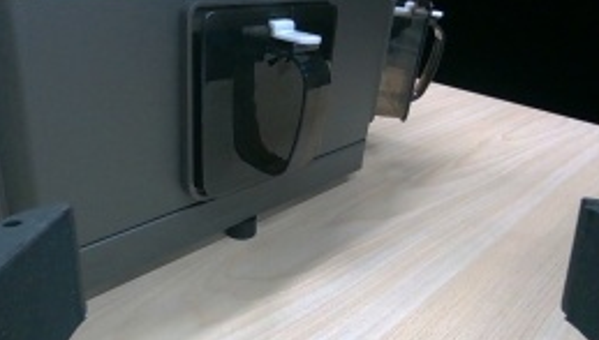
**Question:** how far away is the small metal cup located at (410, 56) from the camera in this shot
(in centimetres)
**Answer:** approximately 31.9 cm

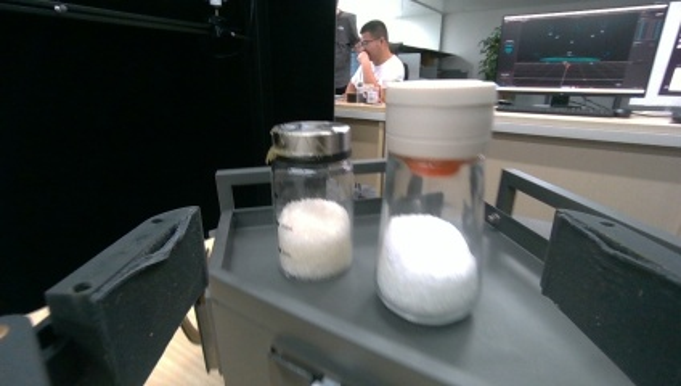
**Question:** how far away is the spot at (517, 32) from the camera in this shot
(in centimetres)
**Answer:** approximately 149.3 cm

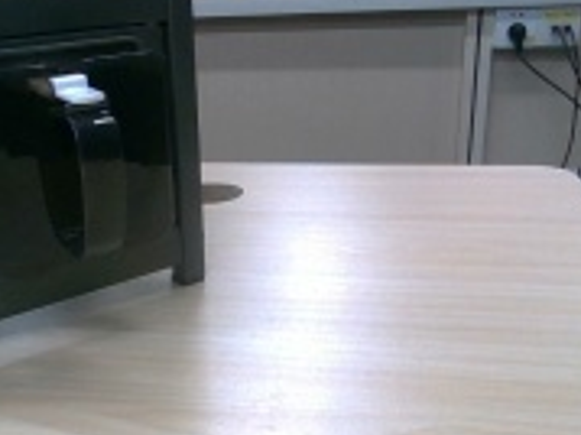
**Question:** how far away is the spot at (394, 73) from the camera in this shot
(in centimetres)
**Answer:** approximately 161.5 cm

